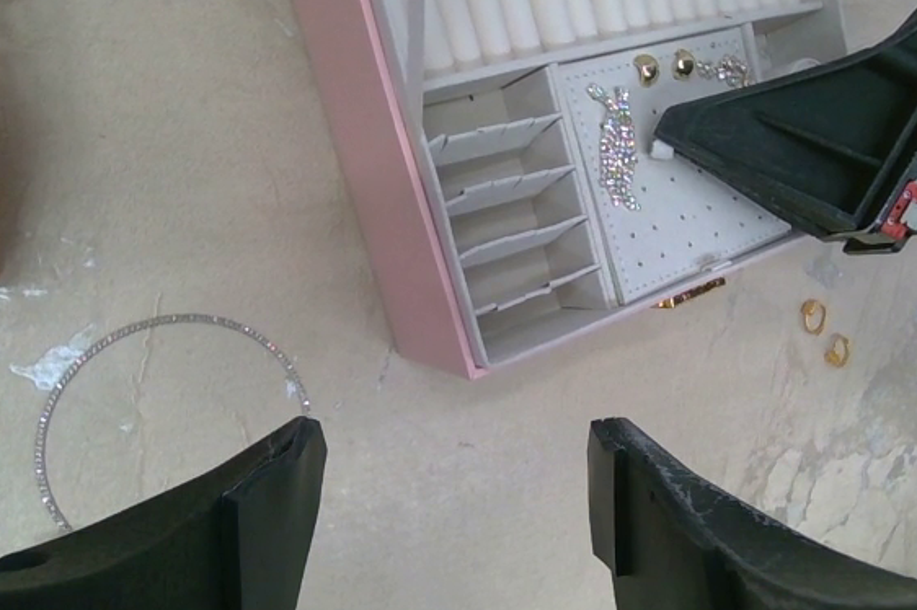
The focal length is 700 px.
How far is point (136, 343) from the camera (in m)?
0.27
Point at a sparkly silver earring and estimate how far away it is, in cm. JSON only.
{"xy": [619, 128], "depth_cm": 27.8}
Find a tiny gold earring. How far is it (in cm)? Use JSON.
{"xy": [646, 64], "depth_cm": 28.4}
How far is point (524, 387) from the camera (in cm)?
35.5
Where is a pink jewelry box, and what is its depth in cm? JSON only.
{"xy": [513, 263], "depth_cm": 27.4}
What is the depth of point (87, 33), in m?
0.26
